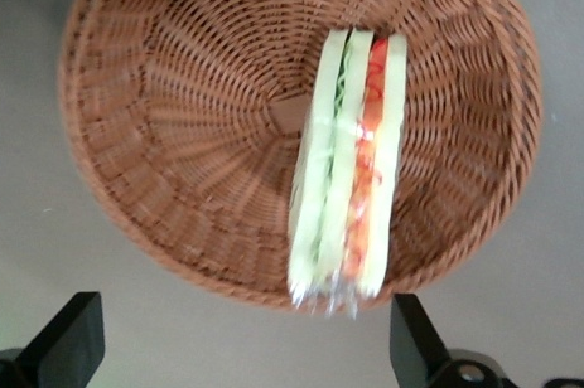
**does the basket @ (182, 86) fall within 15in of gripper tips
Options: Yes | No**
Yes

**How far to go forward till I'm level with the sandwich @ (348, 174)?
Options: 4.1in | 37.0in | 17.8in | 8.6in**
4.1in

**How far to the side of the end effector does the sandwich @ (348, 174) lie?
Options: right: 1.8in | left: 1.8in**
right: 1.8in

